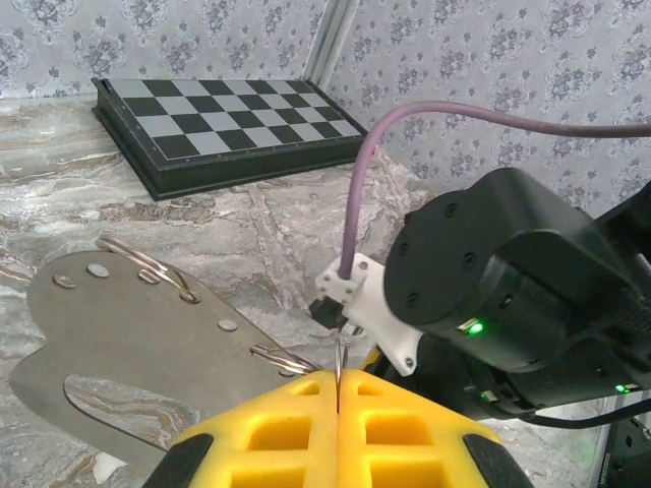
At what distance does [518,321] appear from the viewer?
0.465ft

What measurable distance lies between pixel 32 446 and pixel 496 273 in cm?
29.7

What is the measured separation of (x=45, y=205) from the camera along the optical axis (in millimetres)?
376

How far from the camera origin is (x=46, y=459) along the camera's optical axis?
250mm

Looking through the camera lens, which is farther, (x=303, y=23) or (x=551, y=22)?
(x=303, y=23)

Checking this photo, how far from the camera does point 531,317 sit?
0.14m

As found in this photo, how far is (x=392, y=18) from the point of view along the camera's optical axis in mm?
720

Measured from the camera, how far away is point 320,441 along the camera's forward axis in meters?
0.06

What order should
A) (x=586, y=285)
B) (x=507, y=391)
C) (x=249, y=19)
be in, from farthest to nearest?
(x=249, y=19) > (x=507, y=391) > (x=586, y=285)

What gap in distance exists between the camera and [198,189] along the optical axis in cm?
46.2

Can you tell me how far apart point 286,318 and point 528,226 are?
0.971 feet

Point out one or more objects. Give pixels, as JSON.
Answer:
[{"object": "thin pale metal keyring", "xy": [337, 354]}]

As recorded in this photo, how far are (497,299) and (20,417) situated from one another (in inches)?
11.93

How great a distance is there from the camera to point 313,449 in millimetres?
60

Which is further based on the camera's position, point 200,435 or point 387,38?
point 387,38

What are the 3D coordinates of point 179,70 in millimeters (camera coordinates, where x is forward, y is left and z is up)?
(624, 238, 274)

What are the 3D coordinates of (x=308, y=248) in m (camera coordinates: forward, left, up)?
(0.471, 0.026, -0.005)

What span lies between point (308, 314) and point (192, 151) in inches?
8.85
